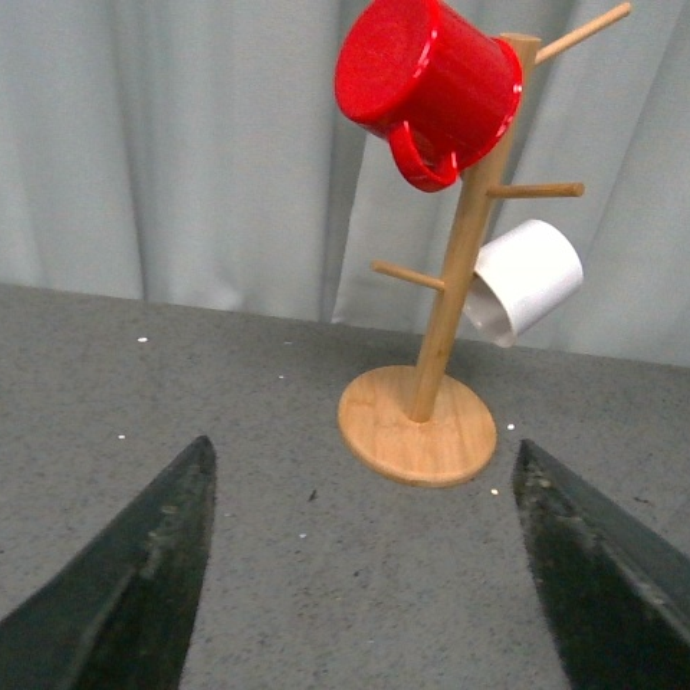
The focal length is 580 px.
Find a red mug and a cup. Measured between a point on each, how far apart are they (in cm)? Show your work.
Red mug: at (426, 82), depth ≈ 26.2 cm
Cup: at (528, 269), depth ≈ 38.6 cm
Difference in the image plane ≈ 11.7 cm
Depth difference = 38.6 − 26.2 = 12.4 cm
Total distance = √(difference in the image plane² + depth difference²) = √(11.7² + 12.4²) = 17.0 cm
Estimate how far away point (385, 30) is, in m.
0.274
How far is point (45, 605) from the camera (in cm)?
6.3
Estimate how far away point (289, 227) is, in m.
0.530
